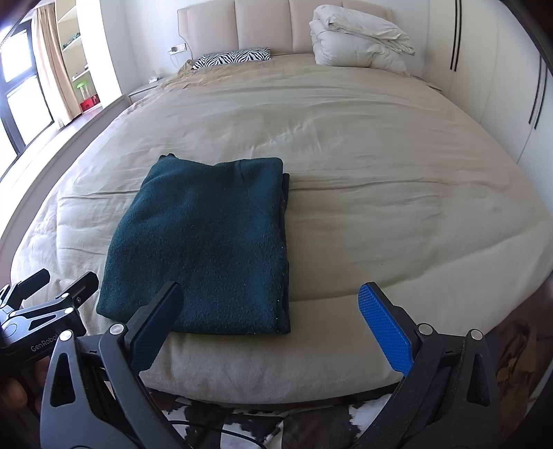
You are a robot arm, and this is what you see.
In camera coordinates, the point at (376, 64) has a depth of 94.6 cm.
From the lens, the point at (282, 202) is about 26.8 cm away.
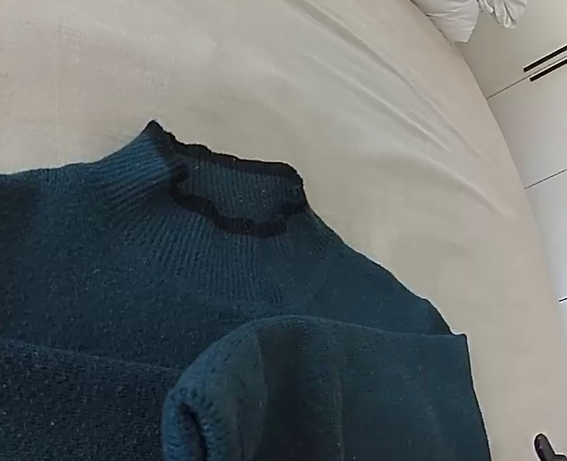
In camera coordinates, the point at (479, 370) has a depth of 44.1 cm.
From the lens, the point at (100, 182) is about 18.9 cm away.
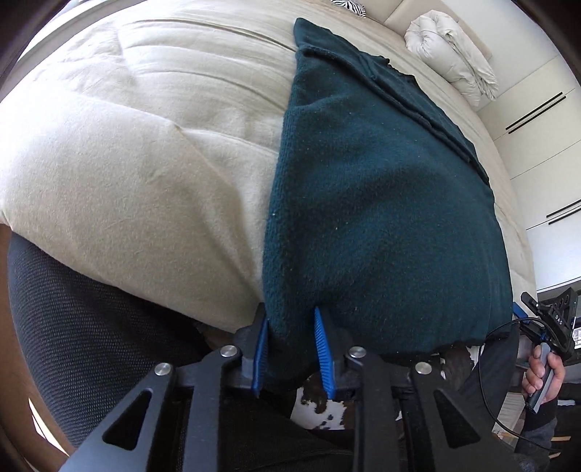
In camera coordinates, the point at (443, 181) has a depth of 21.6 cm.
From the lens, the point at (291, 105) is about 15.2 cm away.
